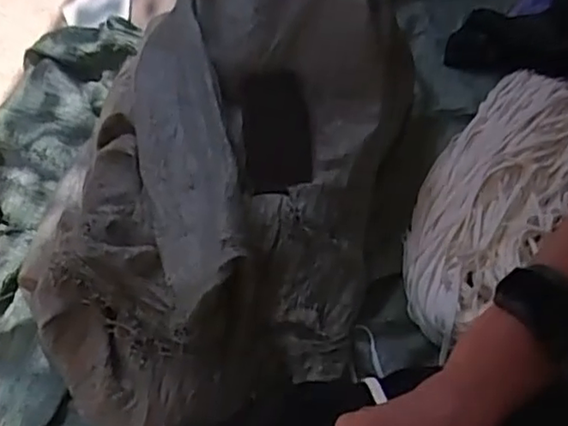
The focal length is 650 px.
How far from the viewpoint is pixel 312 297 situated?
0.829 meters

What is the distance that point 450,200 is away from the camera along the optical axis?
95.8cm

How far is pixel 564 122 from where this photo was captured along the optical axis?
3.342 ft

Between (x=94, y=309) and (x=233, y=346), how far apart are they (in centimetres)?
16.9

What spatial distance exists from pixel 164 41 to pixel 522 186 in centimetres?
57.1

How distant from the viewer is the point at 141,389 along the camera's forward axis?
29.35 inches

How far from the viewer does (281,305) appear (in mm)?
810

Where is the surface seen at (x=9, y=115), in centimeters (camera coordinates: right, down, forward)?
(-50.7, -18.1, 122.1)

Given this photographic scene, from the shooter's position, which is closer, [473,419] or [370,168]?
[473,419]

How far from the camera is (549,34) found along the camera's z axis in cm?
113.6

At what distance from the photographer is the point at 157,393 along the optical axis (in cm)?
74.5

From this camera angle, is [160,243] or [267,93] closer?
[160,243]

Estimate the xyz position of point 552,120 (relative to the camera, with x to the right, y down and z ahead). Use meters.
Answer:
(0.426, -0.147, 1.014)

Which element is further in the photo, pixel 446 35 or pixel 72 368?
pixel 446 35

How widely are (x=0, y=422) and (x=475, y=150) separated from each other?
2.593 feet

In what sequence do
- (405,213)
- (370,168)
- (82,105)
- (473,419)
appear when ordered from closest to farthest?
(473,419) → (370,168) → (405,213) → (82,105)

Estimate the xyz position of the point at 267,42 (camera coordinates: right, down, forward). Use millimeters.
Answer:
(-24, -247, 938)

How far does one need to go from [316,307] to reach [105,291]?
25.8 centimetres

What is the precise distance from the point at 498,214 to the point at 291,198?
12.30 inches

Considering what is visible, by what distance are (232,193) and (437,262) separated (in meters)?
0.310

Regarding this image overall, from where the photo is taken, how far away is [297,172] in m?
0.892

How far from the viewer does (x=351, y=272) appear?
33.12 inches

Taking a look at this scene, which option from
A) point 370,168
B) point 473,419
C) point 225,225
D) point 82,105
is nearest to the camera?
point 473,419
